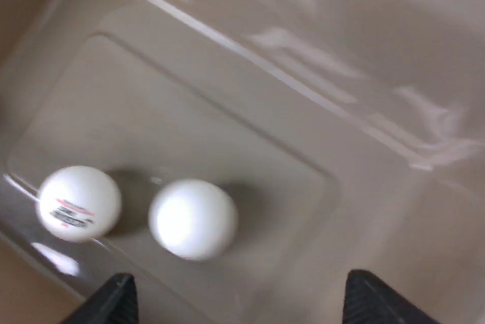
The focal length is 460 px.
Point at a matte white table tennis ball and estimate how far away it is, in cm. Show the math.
Pixel: (78, 206)
Opposite edges: (78, 166), (78, 241)
Apparent size = 241 - 166 = 75 px
Real size: about 3.5 cm
Depth = focal length * real size / apparent size = 460 * 3.5 / 75 = 21.5 cm
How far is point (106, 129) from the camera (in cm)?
25.2
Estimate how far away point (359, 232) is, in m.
0.225
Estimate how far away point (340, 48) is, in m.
0.211
